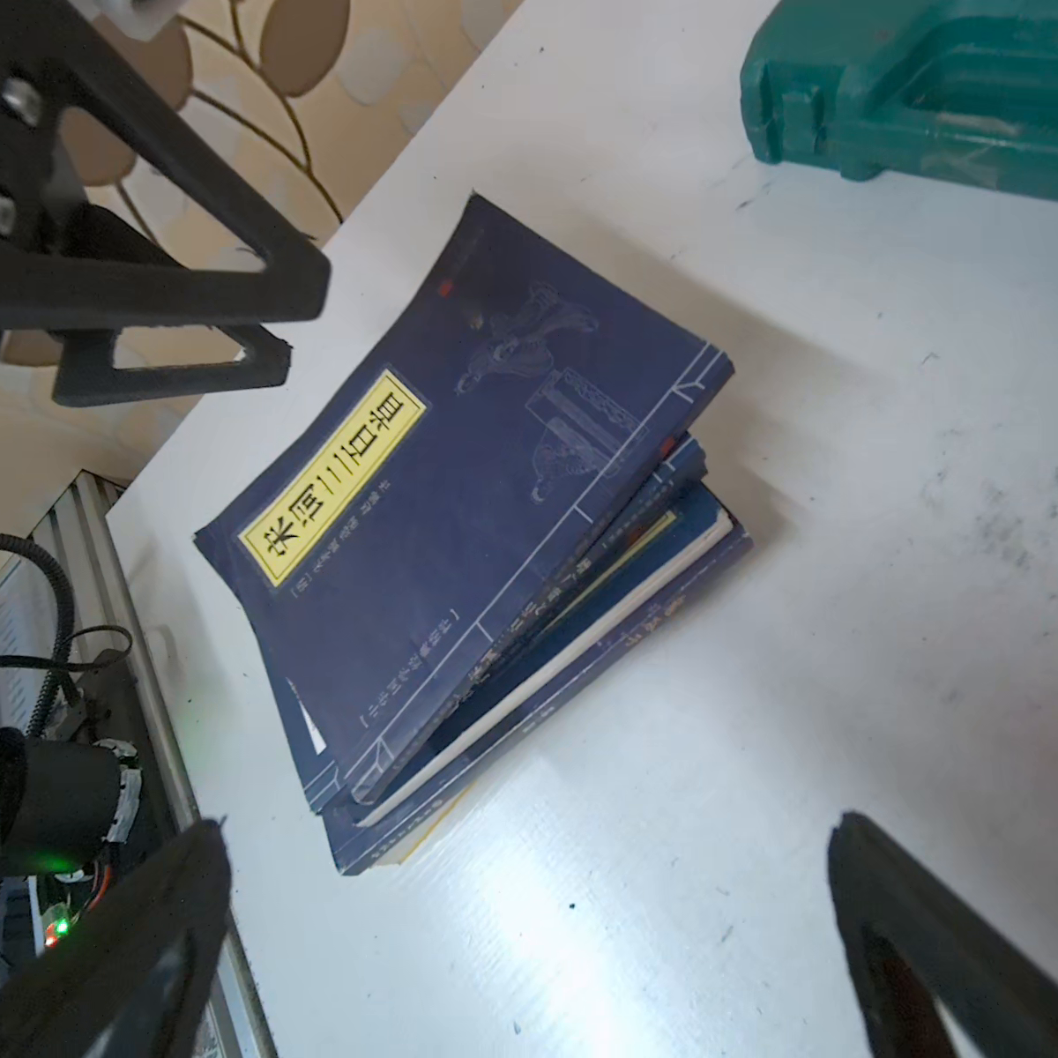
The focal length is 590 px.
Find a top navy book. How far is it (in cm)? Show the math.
Location: (469, 460)
Edges: (282, 677), (605, 280)
Size in the image = √((605 − 282)² + (677 − 280)²) = 512 px
True size ≈ 18.5 cm
Distance from the camera = focal length × true size ÷ size in the image = 590 × 18.5 ÷ 512 = 21.3 cm
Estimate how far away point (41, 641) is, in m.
0.471
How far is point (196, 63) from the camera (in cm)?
45.7
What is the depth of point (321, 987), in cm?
25.6
